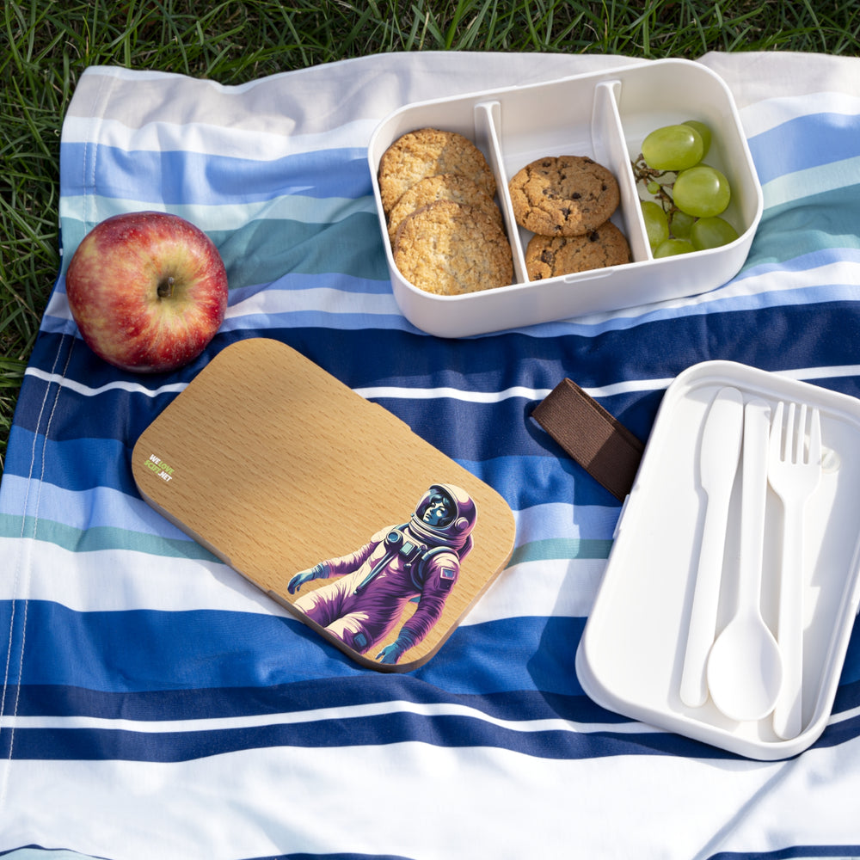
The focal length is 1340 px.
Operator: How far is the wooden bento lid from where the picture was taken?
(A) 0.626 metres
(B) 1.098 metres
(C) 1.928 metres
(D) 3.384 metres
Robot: A
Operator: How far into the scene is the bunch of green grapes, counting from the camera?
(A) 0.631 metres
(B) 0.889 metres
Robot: A
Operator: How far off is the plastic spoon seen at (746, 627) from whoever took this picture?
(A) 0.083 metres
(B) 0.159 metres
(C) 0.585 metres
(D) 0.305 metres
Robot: C
